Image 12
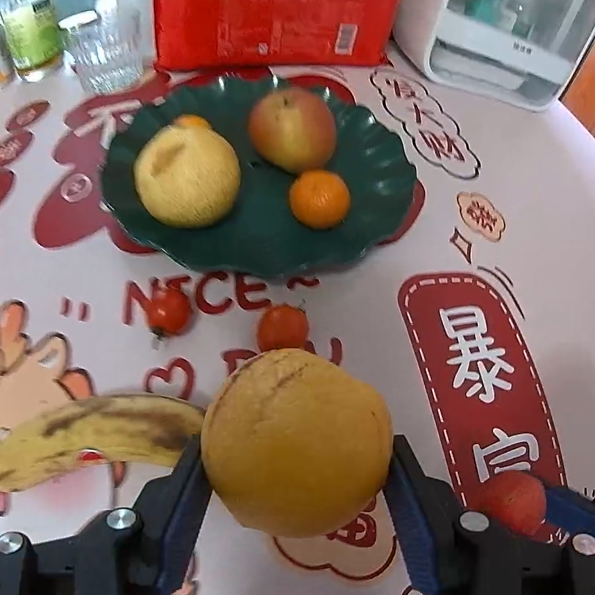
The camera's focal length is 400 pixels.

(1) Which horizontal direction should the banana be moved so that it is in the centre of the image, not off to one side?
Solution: Right.
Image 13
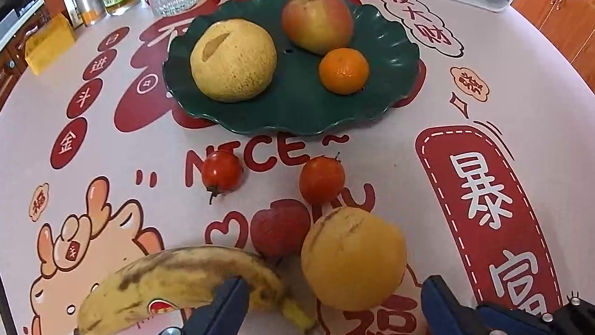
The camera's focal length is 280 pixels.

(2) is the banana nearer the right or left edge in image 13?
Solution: Left.
